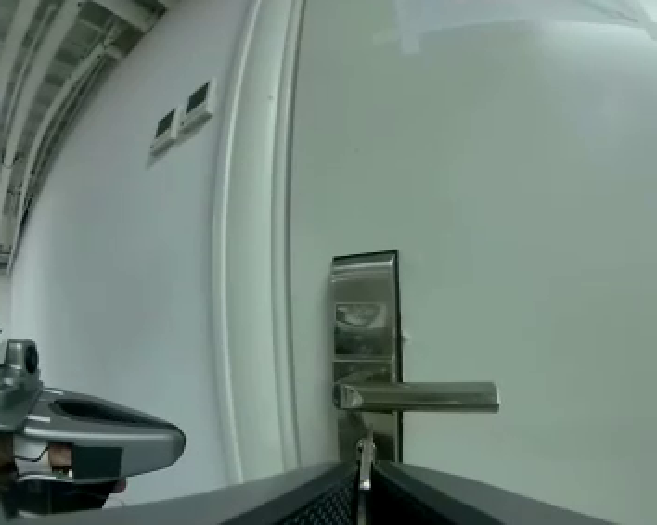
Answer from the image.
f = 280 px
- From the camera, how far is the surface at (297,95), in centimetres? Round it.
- 37 cm.
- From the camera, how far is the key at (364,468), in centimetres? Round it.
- 8 cm.
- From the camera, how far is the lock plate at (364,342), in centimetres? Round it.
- 25 cm.
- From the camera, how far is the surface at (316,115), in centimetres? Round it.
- 34 cm.
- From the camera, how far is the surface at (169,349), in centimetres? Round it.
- 44 cm.
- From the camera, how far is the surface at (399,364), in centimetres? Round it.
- 24 cm.
